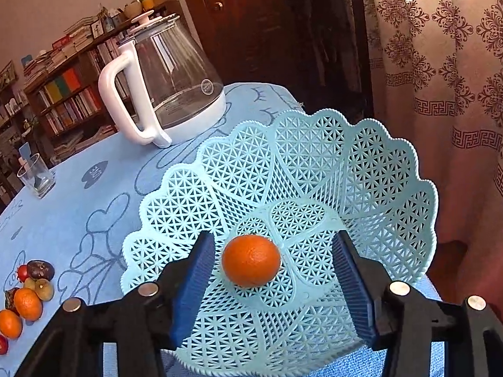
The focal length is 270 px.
### Find the true width of the small tangerine.
My estimate is 3.9 cm.

### Depth-wise, which is further back, the basket or the small tangerine?
It's the basket.

